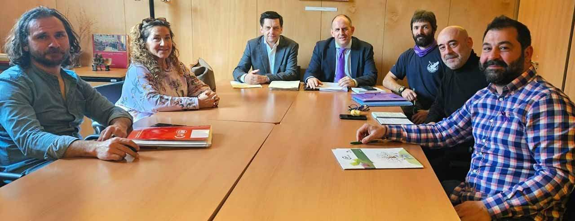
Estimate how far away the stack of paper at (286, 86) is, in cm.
307.8
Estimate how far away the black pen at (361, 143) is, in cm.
159.0
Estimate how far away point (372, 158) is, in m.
1.380
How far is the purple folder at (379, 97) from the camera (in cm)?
257.4
